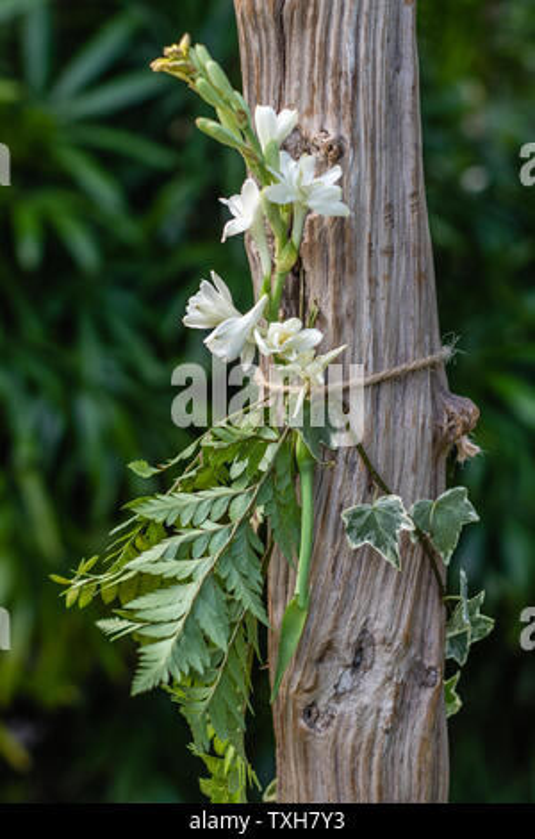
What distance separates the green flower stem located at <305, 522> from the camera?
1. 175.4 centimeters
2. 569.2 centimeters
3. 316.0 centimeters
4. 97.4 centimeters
4
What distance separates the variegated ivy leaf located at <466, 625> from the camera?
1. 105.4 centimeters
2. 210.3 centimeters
1
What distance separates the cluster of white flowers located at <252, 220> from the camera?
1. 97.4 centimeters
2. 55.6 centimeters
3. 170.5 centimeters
1
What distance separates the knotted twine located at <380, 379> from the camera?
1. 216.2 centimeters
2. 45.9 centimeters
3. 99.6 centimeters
3
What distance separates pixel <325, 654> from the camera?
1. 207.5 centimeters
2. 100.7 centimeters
2
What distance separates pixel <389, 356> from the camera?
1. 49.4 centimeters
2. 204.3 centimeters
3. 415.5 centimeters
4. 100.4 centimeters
4
